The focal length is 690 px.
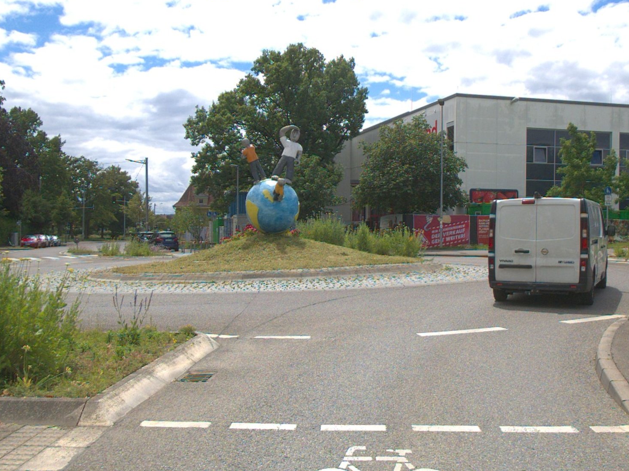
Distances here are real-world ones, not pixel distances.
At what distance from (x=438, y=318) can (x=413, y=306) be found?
1.49 m

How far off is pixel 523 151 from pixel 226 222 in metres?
34.3

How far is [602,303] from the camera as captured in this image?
40.8 ft

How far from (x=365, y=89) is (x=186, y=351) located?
5429cm

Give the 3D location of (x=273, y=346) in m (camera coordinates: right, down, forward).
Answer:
(-0.53, 1.35, 8.85)

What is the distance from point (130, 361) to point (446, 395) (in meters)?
3.14

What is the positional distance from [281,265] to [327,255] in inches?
105

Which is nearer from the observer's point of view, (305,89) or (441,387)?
(441,387)

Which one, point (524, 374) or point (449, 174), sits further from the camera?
point (449, 174)

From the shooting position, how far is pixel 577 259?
11690 millimetres

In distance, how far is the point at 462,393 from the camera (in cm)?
639

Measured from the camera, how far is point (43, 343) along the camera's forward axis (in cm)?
652

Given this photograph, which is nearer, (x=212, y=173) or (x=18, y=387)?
(x=18, y=387)

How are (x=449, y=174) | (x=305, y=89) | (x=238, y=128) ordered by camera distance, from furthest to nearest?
(x=238, y=128) > (x=305, y=89) > (x=449, y=174)

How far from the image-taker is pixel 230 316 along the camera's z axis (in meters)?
11.5

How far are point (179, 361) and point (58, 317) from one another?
1.39 meters

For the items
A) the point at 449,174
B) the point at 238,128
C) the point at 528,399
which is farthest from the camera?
the point at 238,128

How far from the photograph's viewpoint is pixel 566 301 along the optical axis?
516 inches

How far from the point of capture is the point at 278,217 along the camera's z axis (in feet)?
75.8

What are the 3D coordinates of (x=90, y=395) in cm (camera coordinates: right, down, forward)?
(-190, 130, 591)

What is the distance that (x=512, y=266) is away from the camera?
40.9 ft

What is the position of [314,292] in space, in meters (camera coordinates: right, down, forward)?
(0.00, 1.19, 15.06)

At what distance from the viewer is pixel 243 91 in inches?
2400
